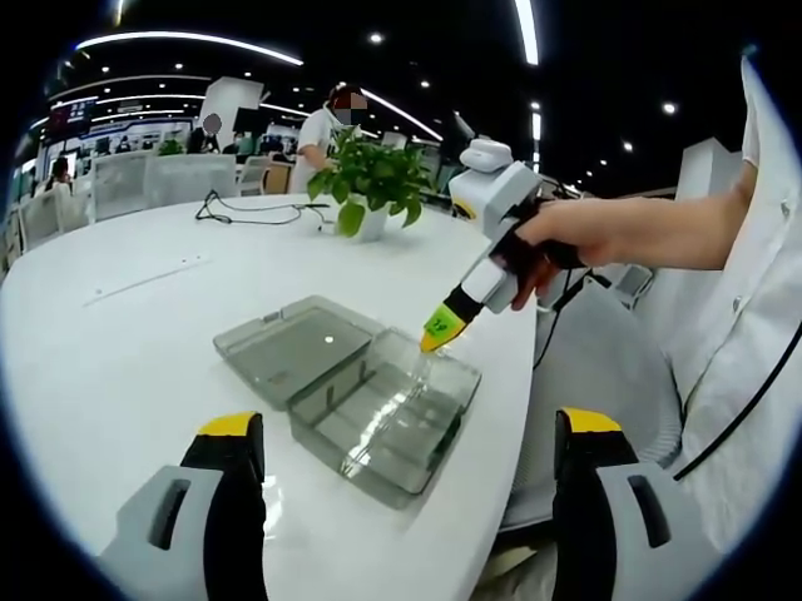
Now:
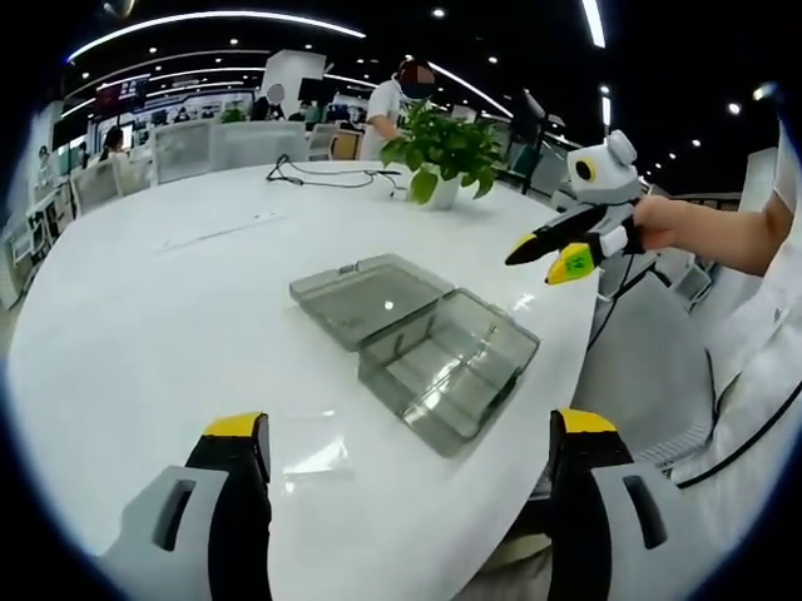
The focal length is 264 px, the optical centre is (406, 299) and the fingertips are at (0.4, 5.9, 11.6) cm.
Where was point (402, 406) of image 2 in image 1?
[341, 464]
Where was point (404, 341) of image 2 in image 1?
[335, 392]
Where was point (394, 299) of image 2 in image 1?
[323, 346]
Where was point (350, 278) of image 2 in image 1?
[275, 327]
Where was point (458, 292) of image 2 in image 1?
[388, 332]
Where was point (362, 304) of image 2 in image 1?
[290, 356]
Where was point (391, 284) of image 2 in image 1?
[319, 330]
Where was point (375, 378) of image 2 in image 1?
[308, 437]
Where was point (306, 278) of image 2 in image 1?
[230, 331]
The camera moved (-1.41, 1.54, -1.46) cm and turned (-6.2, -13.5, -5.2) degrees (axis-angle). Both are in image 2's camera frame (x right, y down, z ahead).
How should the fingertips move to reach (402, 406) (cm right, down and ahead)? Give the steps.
Same point in image 1: (341, 464)
Lens distortion: too large to triangulate
Depth ~ 19.1 cm
Right of the camera ~ -0.3 cm
Down from the camera ~ 8.2 cm
Offset = (right, down, depth) - fingertips = (-0.3, 8.2, 19.1) - (0.4, 5.9, 11.6) = (-0.7, 2.3, 7.5) cm
Between the fingers? no
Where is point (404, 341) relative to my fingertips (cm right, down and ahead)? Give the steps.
Same point in image 1: (335, 392)
Lens distortion: too large to triangulate
Depth ~ 25.7 cm
Right of the camera = (x - centre x) * depth / focal length = (404 - 406) * 25.7 / 264 = -0.2 cm
Down from the camera = (y - centre y) * depth / focal length = (341 - 299) * 25.7 / 264 = 4.1 cm
Offset = (right, down, depth) - fingertips = (-0.2, 4.1, 25.7) - (0.4, 5.9, 11.6) = (-0.6, -1.8, 14.1) cm
Between the fingers? no
